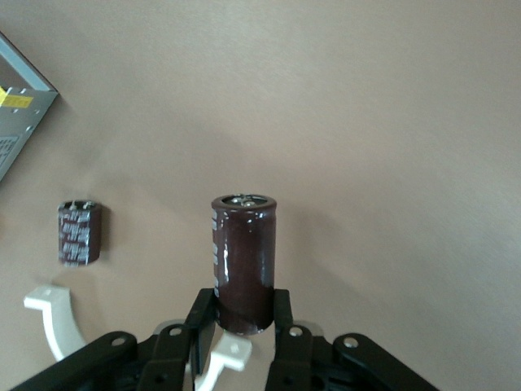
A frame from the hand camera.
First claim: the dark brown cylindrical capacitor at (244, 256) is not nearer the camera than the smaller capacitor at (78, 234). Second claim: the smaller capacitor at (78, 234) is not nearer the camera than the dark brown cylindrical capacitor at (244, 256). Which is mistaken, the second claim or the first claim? the first claim
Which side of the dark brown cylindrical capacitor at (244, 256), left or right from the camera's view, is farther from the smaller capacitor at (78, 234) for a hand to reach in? right
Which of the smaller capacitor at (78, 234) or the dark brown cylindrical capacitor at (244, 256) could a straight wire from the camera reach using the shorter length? the dark brown cylindrical capacitor
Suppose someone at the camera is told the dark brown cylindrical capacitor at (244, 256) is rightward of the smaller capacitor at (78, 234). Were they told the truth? yes
